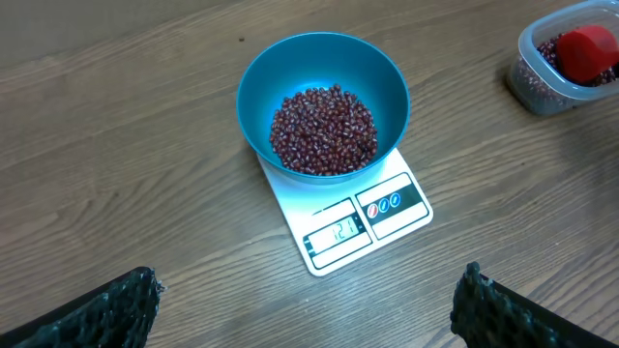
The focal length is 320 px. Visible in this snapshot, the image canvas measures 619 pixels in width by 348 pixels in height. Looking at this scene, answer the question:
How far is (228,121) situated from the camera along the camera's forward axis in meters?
0.412

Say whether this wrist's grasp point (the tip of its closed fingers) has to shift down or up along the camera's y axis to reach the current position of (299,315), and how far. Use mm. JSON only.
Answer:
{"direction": "down", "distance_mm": 111}

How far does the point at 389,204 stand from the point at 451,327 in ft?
0.455

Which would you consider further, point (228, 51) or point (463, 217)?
point (228, 51)

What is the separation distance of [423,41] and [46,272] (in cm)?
56.2

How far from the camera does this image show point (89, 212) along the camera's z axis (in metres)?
0.365

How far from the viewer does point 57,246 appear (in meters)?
0.350

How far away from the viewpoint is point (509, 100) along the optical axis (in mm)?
423

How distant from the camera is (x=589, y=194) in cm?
37.1

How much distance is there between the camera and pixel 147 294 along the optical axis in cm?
9.1

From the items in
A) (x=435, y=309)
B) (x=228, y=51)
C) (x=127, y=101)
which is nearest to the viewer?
(x=435, y=309)

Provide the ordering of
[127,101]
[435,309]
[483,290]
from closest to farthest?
[483,290], [435,309], [127,101]

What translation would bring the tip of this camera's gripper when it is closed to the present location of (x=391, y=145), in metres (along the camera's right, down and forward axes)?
(0.077, -0.062, 0.203)

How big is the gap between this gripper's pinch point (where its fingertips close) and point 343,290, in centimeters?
25.5

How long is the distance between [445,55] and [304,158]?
0.916 ft

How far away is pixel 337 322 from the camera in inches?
12.61

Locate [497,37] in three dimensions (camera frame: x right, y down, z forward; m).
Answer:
(0.279, -0.206, 0.466)

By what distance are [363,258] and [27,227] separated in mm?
386

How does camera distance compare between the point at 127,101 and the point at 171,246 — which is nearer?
the point at 171,246

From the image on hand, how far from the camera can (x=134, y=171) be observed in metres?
0.385

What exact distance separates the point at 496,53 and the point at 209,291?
0.499 metres

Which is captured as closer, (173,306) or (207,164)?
(173,306)

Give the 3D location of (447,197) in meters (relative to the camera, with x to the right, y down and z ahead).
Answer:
(0.161, 0.027, 0.370)

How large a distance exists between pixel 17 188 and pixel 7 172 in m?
0.030

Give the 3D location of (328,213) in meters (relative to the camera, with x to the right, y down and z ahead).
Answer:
(0.019, 0.042, 0.343)

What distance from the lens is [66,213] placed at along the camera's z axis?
14.37 inches

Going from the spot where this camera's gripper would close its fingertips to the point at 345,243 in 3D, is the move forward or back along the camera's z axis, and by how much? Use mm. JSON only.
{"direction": "forward", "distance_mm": 240}
